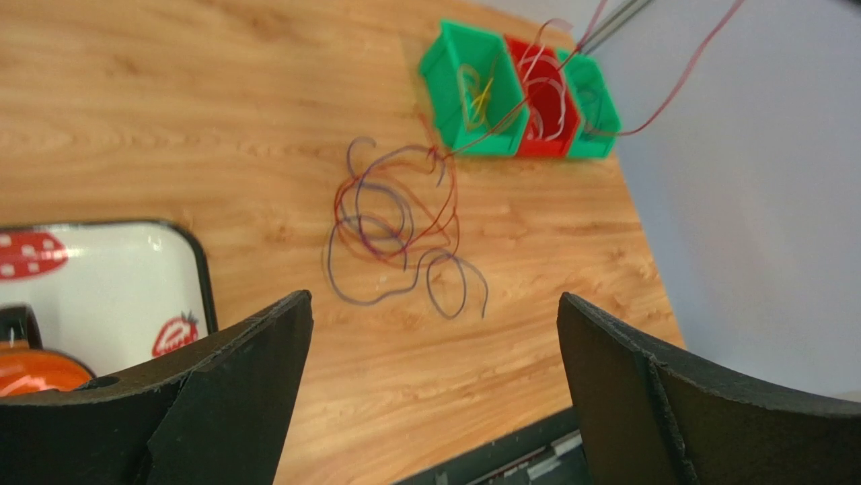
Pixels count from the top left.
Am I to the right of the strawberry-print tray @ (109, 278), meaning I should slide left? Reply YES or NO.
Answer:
YES
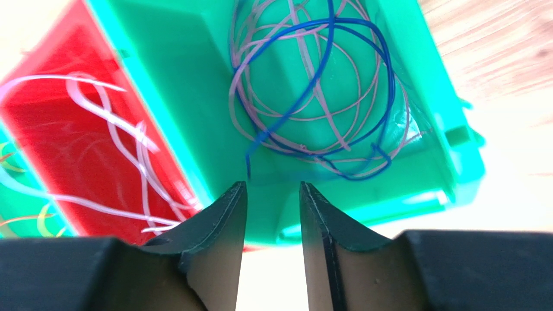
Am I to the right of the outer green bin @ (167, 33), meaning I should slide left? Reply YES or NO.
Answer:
YES
